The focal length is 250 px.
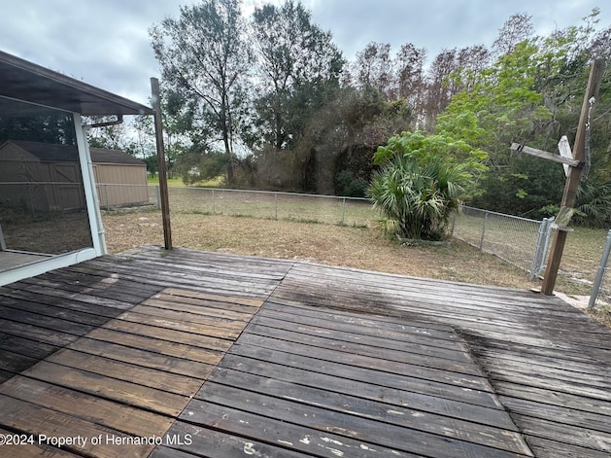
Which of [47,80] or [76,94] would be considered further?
[76,94]

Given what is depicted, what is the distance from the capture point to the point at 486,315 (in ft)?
7.68

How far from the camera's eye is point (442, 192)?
17.4 feet

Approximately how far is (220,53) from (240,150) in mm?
6141

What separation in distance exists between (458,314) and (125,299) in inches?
120

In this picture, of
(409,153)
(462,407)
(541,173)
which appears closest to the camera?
(462,407)

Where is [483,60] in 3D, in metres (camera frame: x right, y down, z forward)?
(9.02, -8.53, 12.89)

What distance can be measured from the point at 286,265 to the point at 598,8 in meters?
13.3

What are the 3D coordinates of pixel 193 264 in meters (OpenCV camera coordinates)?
(-1.46, 0.45, 3.32)

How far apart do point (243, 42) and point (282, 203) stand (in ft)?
39.4

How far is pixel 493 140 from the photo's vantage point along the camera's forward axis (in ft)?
29.1

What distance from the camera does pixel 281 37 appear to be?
16.3 metres

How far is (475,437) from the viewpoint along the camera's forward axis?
1153 millimetres

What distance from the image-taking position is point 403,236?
5736 mm

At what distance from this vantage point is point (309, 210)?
10793 millimetres

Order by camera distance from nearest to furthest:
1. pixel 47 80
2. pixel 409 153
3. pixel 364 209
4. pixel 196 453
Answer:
1. pixel 196 453
2. pixel 47 80
3. pixel 409 153
4. pixel 364 209

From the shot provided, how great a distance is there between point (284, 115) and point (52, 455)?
54.6ft

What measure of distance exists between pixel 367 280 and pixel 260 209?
7599 mm

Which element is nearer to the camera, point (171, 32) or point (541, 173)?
point (541, 173)

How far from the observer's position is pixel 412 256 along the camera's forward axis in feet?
15.8

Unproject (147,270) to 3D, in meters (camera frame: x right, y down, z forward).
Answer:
(-1.89, 0.50, 3.05)

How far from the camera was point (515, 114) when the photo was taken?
8.41 meters

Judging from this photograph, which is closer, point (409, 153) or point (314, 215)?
point (409, 153)
